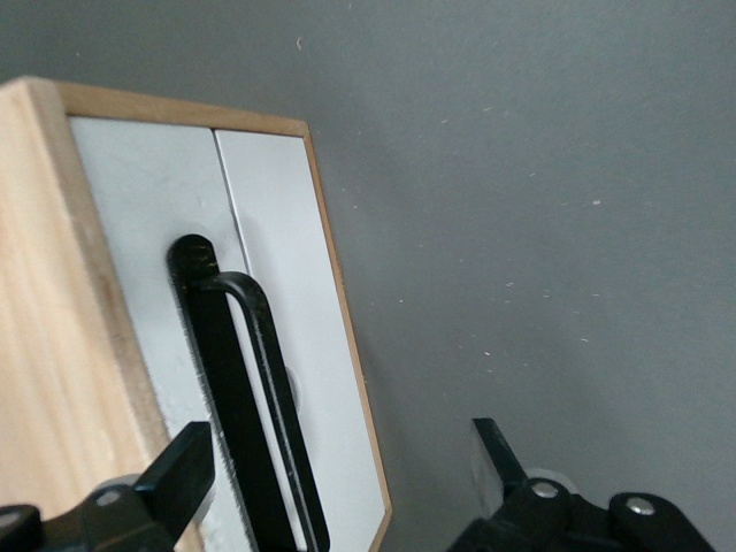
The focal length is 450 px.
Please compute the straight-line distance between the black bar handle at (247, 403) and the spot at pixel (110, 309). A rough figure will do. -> 9 cm.
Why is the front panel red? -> The front panel isn't red; it's white.
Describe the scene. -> A light wooden box or cabinet with a pale front and a black handle sits against a plain grey surface marked with small light specks. Two black gripper fingers with visible screws reach in from the bottom of the view.
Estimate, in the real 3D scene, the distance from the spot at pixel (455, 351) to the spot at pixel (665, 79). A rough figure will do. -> 22 cm.
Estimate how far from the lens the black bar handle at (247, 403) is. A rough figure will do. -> 23 cm.
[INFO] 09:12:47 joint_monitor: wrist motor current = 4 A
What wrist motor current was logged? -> The logged wrist motor current was 4 A.
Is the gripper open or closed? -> Open
